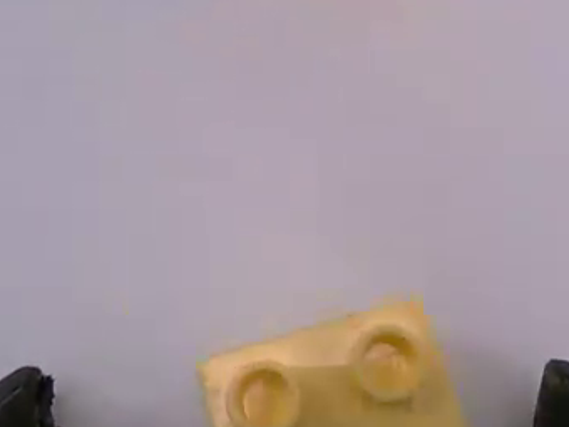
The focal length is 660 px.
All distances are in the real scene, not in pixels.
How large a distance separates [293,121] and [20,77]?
0.05 meters

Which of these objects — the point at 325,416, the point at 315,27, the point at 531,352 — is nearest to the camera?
the point at 325,416

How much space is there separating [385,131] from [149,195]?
4.4 centimetres

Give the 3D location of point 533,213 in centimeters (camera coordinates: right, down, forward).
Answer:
(4.3, 0.0, 11.4)

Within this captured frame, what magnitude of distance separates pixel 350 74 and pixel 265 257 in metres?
0.04

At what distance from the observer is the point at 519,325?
0.11 metres

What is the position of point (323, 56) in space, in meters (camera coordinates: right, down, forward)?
(0.008, -0.031, 0.126)

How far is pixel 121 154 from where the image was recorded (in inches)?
4.72

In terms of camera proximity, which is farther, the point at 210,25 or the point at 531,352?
the point at 210,25

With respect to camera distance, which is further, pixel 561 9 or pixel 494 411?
pixel 561 9

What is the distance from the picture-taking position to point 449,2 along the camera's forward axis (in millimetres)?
130

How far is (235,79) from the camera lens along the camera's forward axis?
125 millimetres

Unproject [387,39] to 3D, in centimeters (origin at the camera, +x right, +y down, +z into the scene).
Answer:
(2.0, -3.4, 12.7)

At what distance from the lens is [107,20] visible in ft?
0.43

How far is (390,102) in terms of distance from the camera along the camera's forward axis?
0.401 feet

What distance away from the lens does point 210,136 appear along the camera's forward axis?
0.397ft

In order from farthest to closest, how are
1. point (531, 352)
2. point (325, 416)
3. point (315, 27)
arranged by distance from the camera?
point (315, 27)
point (531, 352)
point (325, 416)

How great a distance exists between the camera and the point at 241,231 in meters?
0.12

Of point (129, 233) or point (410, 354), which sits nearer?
point (410, 354)

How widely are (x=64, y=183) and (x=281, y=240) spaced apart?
41 mm

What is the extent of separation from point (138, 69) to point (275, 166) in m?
0.03

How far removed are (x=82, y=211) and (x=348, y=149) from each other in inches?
1.92

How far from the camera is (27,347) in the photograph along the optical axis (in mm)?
109
